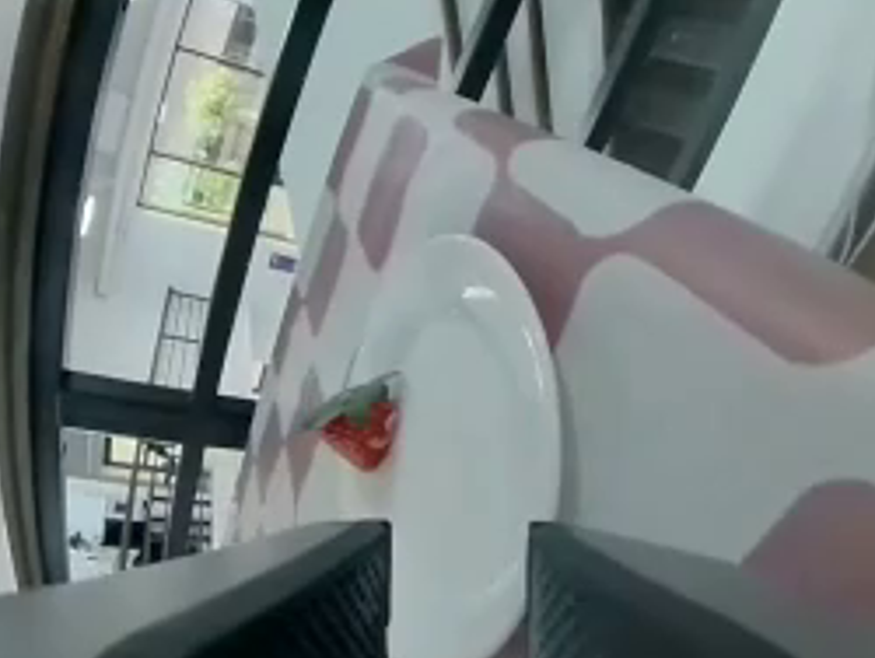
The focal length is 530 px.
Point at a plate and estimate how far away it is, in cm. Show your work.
Pixel: (474, 414)
Opposite edges: (441, 235), (492, 656)
Size in the image = sqrt((492 - 441)**2 + (656 - 235)**2) = 424 px
Real size ~ 14.9 cm
Depth = focal length * real size / size in the image = 530 * 14.9 / 424 = 18.6 cm
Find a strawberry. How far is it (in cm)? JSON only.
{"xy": [362, 428], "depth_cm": 22.6}
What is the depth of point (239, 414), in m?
0.647
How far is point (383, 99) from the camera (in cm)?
34.3
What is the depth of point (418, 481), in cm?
20.1
